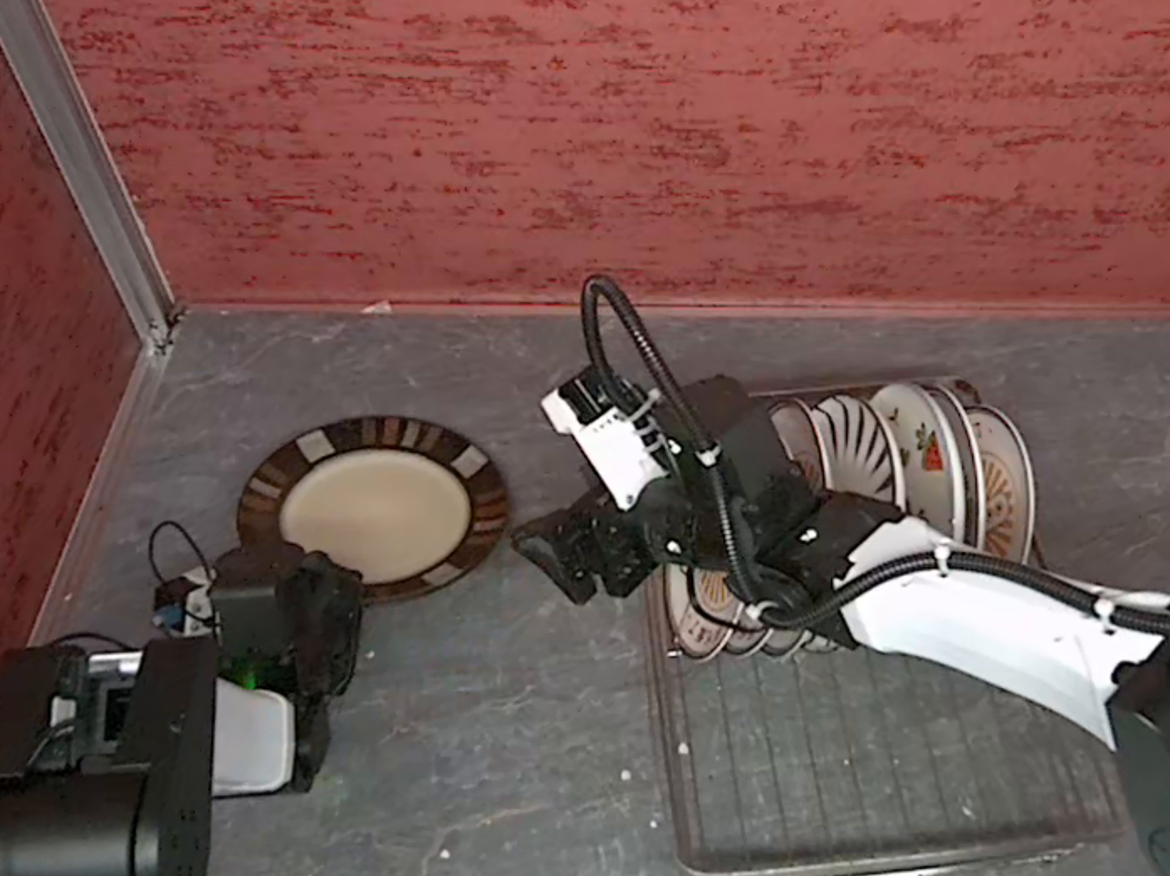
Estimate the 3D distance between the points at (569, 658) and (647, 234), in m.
0.434
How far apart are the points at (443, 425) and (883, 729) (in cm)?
49.2
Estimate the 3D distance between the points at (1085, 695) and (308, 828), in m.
0.598
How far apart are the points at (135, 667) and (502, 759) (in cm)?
41.3
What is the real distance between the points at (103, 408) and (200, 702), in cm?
77.1
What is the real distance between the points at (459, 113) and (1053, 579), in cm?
72.0
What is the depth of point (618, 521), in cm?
80.0
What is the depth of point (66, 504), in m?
1.121
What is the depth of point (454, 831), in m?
0.895
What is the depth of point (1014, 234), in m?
1.207
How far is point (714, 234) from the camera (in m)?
1.209
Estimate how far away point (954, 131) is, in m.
1.110
